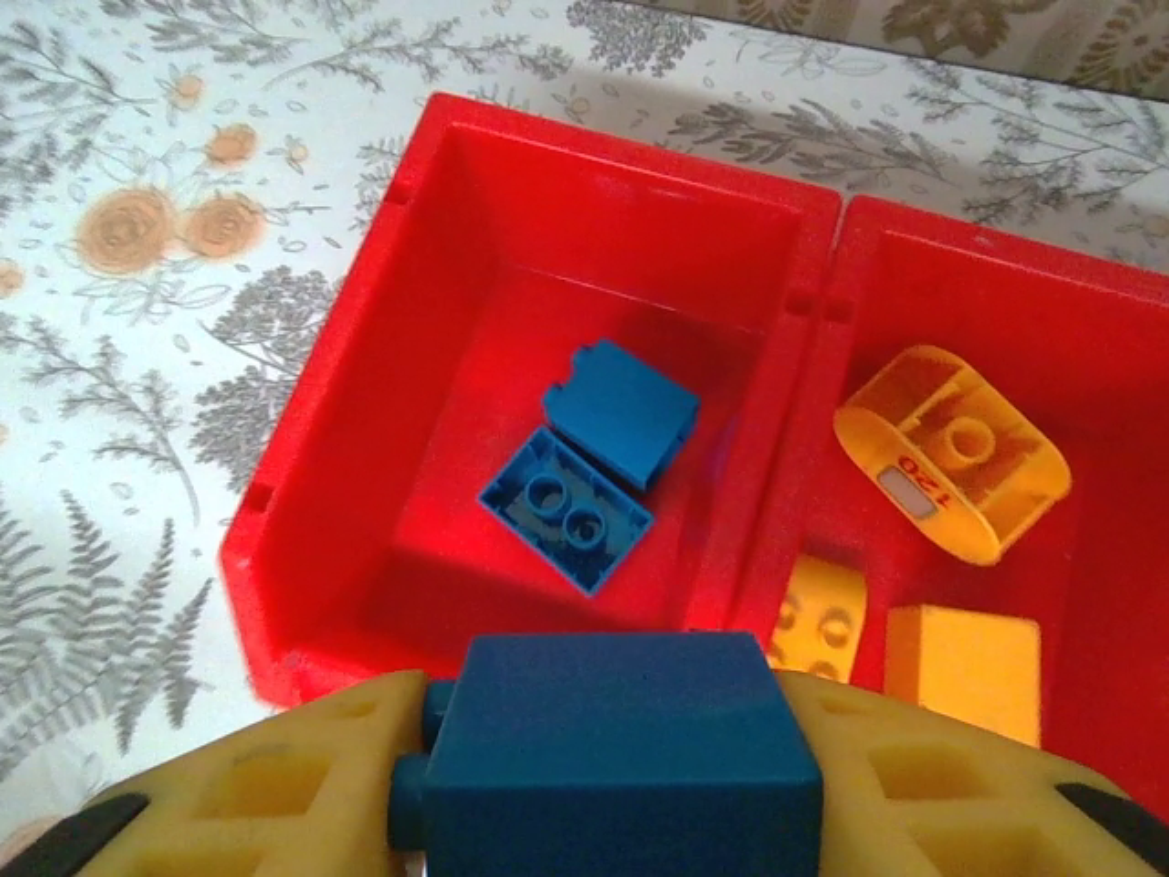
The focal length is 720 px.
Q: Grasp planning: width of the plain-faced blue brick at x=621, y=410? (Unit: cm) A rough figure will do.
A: 4
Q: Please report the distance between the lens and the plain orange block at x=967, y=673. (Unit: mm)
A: 195
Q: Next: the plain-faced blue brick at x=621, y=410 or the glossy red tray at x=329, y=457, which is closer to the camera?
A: glossy red tray
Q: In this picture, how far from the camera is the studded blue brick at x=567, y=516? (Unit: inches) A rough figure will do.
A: 9
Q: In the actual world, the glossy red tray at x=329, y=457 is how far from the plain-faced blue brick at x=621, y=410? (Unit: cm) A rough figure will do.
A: 9
